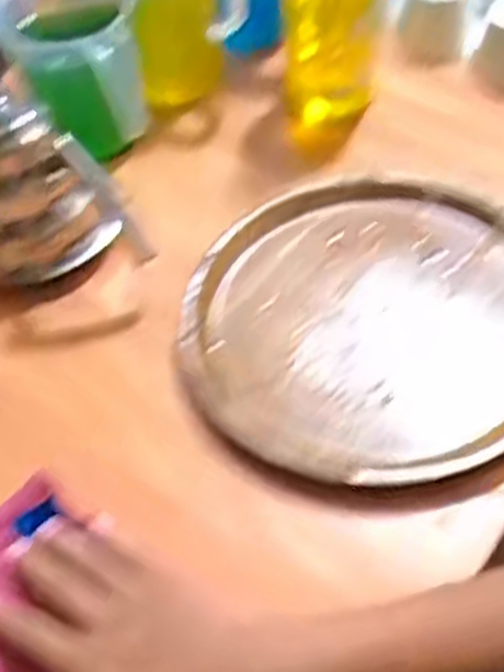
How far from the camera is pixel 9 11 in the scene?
76.5cm

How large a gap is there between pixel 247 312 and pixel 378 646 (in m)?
0.28

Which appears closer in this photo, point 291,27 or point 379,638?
point 379,638

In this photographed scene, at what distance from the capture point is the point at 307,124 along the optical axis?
2.799 feet

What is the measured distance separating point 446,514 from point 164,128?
0.50m

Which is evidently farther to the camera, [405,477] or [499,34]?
[499,34]

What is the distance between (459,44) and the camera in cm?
84.7

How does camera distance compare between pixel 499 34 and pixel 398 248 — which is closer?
pixel 398 248

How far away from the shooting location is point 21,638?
52.1 cm

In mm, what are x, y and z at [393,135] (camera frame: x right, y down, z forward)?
(130, -183, 783)

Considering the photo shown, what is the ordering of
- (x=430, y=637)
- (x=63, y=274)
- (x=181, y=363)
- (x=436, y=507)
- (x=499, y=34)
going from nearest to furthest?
(x=430, y=637) → (x=436, y=507) → (x=181, y=363) → (x=63, y=274) → (x=499, y=34)

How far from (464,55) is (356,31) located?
0.15 meters

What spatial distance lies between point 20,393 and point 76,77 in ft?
0.89

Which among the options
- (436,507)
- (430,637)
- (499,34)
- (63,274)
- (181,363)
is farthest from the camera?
(499,34)

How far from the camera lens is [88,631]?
20.28 inches

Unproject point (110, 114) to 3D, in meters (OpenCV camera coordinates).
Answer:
(-0.121, -0.189, 0.740)

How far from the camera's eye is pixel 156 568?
1.764 ft

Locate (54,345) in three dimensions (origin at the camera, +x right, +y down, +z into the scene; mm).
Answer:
(-156, 8, 691)

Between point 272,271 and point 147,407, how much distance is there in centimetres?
14.3

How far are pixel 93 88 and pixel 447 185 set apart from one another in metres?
0.32

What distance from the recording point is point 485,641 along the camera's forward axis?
440 millimetres

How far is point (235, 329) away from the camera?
660 millimetres

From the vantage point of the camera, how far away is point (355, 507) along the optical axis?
0.57m
